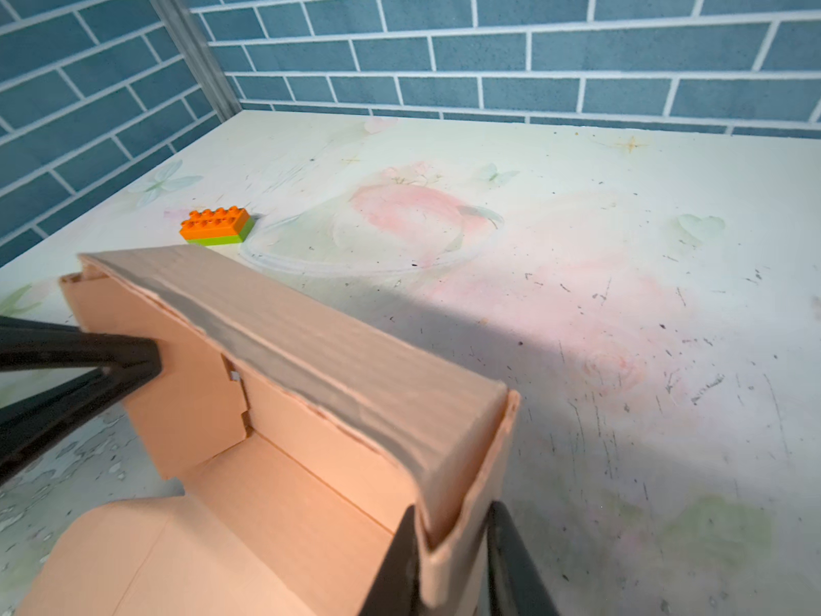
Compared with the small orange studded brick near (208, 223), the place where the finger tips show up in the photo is lower.
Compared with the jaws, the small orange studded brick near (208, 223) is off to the left.
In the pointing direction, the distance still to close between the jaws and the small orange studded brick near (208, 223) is 0.314 meters.
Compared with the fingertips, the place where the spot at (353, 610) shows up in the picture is lower.
